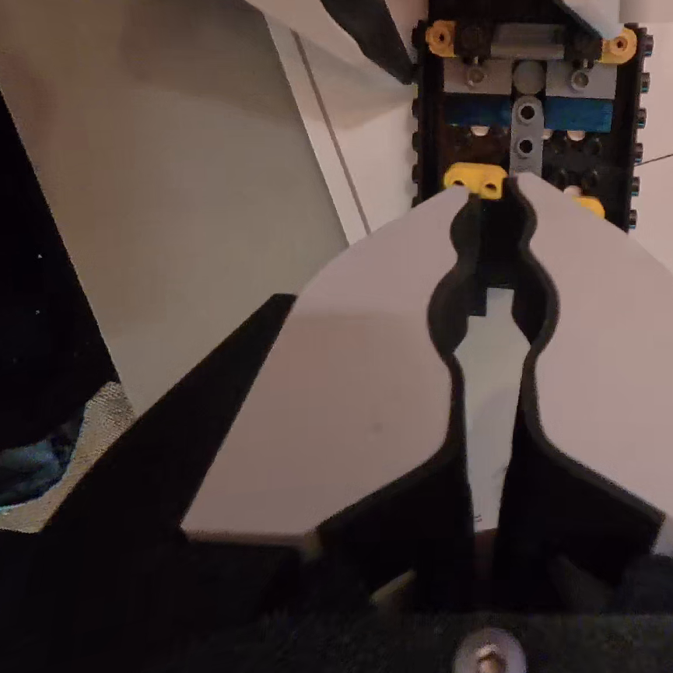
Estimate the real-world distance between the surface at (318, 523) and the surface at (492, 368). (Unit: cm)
That's roughly 11.5 centimetres.

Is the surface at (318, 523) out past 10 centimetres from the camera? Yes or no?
no

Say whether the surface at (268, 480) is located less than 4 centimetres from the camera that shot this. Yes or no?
no

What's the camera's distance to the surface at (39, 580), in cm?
Roughly 7.3 centimetres.

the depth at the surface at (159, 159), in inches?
Roughly 7.4 inches.

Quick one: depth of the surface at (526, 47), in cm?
About 12.6 centimetres.

